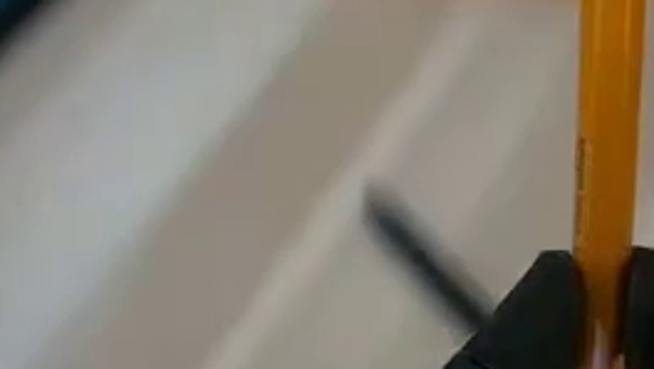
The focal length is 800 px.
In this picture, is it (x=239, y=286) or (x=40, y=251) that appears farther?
(x=40, y=251)

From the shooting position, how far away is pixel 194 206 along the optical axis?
0.906ft

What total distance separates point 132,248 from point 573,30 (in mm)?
163

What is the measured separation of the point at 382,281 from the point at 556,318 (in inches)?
6.57

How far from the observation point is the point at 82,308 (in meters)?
0.269

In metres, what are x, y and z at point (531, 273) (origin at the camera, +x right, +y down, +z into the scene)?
(0.025, 0.011, 0.095)

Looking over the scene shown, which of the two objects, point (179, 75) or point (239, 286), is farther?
point (179, 75)

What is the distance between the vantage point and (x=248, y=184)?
27.5cm

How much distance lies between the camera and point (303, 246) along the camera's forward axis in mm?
258

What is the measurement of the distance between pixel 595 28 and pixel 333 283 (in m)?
0.172

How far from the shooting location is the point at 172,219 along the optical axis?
0.276 meters

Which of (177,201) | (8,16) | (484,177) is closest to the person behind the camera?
(484,177)

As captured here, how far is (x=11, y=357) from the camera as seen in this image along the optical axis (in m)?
0.268

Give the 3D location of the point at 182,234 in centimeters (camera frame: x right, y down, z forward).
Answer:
(-4.4, 1.6, 27.2)

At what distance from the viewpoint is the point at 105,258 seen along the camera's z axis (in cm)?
27.6

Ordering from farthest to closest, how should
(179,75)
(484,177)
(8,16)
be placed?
(8,16)
(179,75)
(484,177)

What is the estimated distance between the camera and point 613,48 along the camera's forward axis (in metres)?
0.085

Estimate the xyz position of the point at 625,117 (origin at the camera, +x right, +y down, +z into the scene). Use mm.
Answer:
(34, -8, 88)

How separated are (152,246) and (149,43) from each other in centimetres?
8.4

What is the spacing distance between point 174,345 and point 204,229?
3.8 centimetres

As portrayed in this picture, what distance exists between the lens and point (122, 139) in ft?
0.974

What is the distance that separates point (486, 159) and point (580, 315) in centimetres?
17.6

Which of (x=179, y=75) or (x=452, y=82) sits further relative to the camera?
(x=179, y=75)
